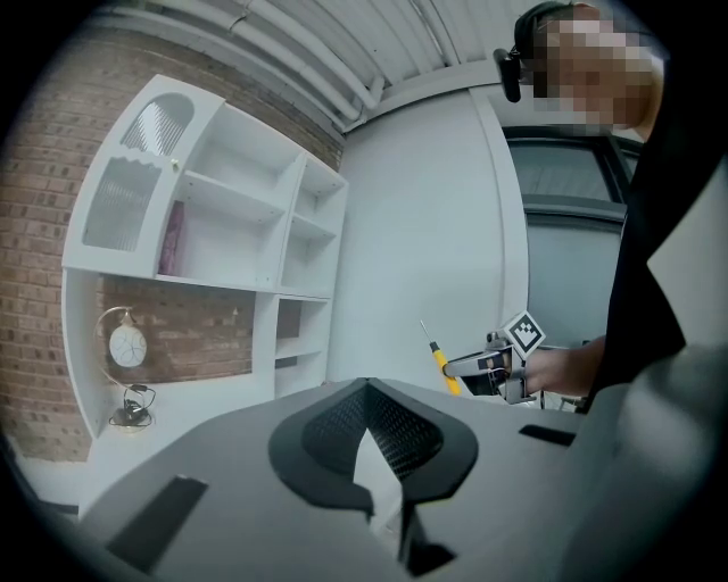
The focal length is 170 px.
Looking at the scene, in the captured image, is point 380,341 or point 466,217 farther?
point 380,341

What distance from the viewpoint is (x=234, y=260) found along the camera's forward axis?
26.44 inches

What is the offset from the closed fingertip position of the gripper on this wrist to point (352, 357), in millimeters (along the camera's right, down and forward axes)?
(-82, 339, 861)

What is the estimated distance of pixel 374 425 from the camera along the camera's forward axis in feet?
0.296

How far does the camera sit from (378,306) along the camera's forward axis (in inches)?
35.90

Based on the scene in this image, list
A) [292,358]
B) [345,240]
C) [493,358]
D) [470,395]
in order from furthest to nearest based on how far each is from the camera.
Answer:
[345,240] > [292,358] > [470,395] > [493,358]

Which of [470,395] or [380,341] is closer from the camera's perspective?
[470,395]

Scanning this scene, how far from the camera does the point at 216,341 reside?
67.1cm

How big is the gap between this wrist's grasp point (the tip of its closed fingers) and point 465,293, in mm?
710

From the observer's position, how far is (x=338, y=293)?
108.7cm

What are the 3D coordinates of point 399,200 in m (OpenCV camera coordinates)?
(0.201, -0.520, 0.902)

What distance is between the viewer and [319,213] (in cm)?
98.0

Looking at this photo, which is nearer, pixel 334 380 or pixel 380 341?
pixel 380 341

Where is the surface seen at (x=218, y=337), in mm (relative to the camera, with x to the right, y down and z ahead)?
(-718, 227, 681)

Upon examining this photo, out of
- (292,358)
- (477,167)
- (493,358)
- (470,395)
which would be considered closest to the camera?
(493,358)

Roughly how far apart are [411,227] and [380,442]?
2.970 ft

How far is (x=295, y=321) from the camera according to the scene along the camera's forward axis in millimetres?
967

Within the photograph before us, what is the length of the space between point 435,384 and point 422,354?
0.156m

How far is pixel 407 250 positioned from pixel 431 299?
277 mm

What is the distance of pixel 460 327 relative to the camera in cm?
67.2

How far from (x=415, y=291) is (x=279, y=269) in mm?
612

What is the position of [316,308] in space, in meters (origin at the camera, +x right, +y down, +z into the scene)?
(-0.256, 0.093, 0.895)

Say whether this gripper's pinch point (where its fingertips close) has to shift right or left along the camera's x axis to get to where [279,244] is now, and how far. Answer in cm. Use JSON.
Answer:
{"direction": "left", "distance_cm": 34.7}

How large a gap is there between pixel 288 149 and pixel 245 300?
0.775 metres

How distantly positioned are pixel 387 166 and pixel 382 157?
0.113m

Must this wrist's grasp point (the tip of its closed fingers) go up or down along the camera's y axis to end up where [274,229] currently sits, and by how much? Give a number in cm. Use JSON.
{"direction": "up", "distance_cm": 32.3}

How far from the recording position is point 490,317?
60.6cm
